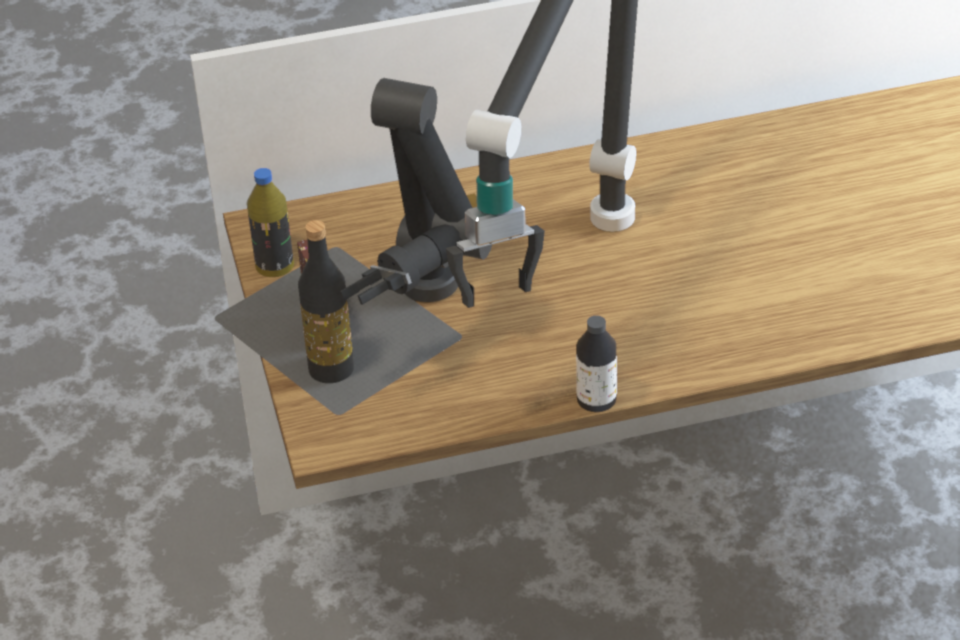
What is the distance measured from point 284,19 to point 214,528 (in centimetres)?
187.7

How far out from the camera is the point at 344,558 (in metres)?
4.388

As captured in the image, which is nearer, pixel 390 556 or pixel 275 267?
pixel 275 267

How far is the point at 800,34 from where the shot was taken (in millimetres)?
4034

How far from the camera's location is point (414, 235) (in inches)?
142.44

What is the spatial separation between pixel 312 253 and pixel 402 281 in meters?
0.152

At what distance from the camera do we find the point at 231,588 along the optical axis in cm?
433.9

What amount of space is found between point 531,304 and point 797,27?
2.614 feet

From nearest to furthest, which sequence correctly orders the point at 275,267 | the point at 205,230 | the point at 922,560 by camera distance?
1. the point at 275,267
2. the point at 922,560
3. the point at 205,230

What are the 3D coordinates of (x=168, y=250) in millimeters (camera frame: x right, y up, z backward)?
(-740, 165, -5148)

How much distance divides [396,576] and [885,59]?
139.8cm

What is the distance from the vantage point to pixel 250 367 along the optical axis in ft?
13.841

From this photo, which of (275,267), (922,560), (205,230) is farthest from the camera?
(205,230)

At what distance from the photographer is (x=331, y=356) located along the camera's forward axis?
351.3cm

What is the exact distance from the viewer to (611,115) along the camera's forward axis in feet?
12.107

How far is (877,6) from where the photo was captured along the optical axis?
403.7cm

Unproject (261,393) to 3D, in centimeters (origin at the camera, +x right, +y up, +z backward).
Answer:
(-43.1, -14.5, -427.0)

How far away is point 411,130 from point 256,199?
39.0 centimetres

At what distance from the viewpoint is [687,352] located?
11.732ft

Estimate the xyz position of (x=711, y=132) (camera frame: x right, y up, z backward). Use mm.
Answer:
(430, 349, -4026)

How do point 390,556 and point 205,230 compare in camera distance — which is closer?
point 390,556

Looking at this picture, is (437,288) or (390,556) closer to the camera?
(437,288)
